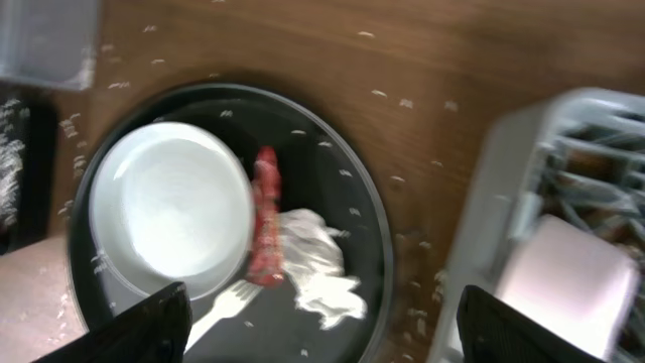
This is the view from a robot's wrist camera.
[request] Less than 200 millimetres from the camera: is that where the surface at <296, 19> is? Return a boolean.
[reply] False
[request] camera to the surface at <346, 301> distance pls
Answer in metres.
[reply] 0.310 metres, roughly.
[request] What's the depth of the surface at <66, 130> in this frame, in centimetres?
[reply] Depth: 38.9 centimetres.
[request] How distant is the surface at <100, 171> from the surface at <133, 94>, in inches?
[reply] Roughly 3.7 inches in a straight line.
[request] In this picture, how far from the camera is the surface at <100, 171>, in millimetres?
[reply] Its depth is about 356 millimetres.
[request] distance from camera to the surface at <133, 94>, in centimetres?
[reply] 37.0 centimetres or so.
